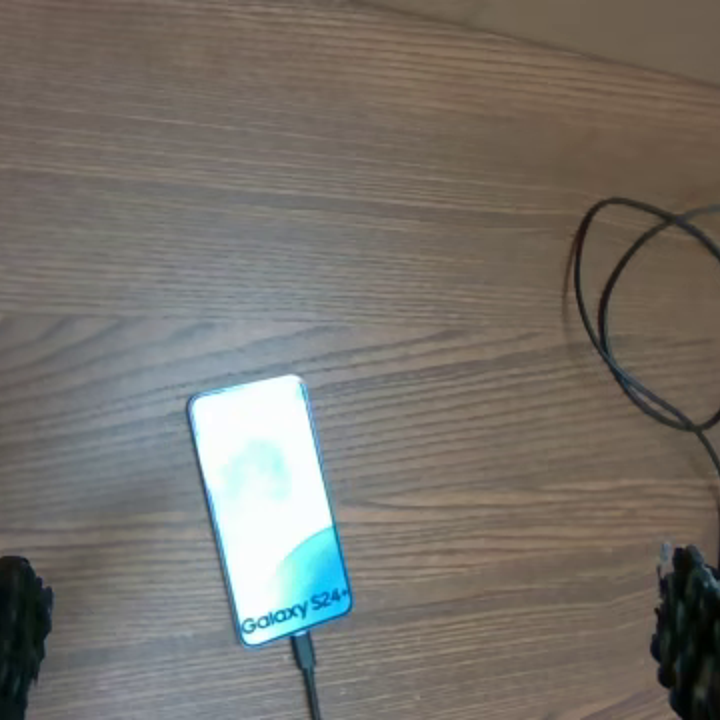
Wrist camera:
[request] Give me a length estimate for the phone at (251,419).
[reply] 15.7 centimetres
